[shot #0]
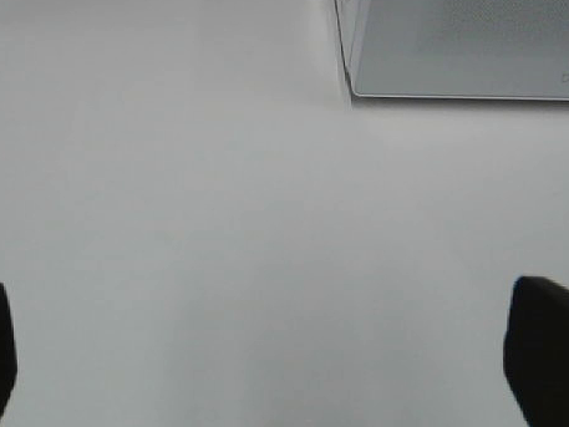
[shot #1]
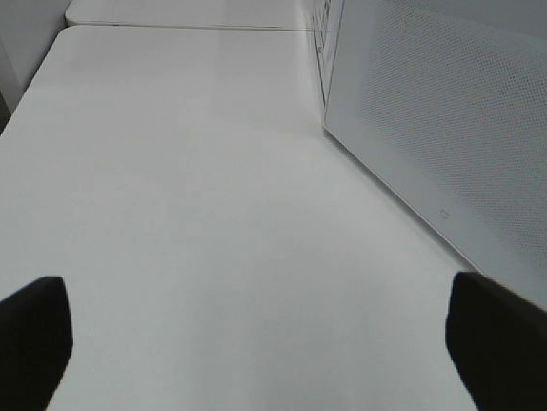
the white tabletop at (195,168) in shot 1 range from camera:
19.2 in.
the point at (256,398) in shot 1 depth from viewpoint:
13.4 in.
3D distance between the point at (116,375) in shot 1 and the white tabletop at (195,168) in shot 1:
8.5 in.
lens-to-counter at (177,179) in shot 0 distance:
19.3 in.
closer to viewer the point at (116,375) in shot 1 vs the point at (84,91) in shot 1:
The point at (116,375) in shot 1.
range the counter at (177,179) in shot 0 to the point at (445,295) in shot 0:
8.7 in.
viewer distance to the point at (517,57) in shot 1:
11.9 in.
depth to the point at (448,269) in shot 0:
17.7 in.
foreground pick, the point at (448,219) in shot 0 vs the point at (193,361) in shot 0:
The point at (193,361) in shot 0.
